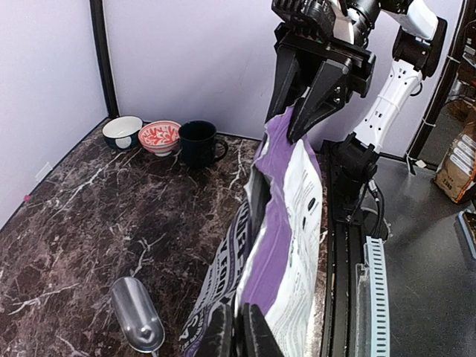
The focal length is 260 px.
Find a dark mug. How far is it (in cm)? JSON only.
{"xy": [198, 141], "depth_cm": 55.2}
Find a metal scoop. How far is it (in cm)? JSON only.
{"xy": [136, 314], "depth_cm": 31.1}
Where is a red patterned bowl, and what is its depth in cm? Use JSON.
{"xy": [159, 135], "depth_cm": 66.2}
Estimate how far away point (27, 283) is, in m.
0.352
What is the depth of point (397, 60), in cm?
39.3
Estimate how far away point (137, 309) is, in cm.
31.5
